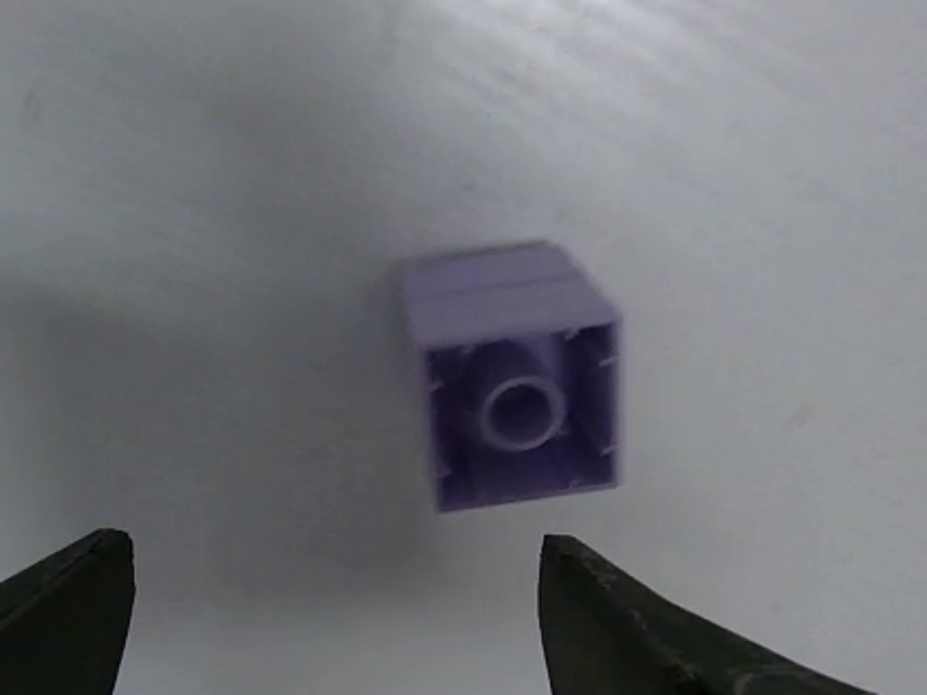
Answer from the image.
Which way should I jog the tool to line it up with the small purple lego, left or right?
Answer: Right.
